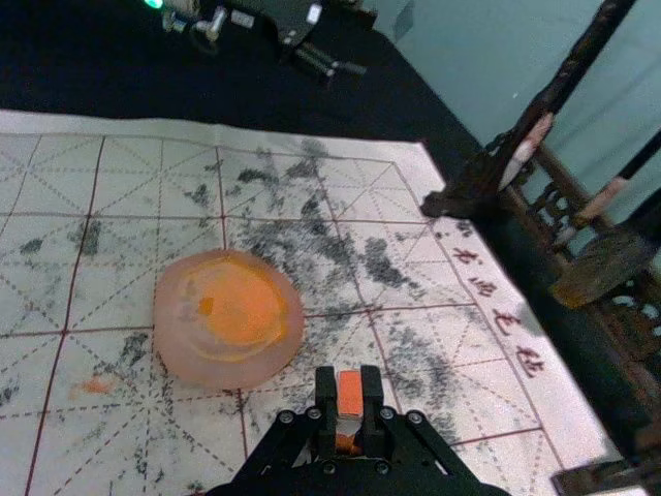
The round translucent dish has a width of 3.7 inches.
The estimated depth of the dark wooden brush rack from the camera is 10.3 inches.
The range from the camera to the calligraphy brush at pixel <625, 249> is 9.4 inches.
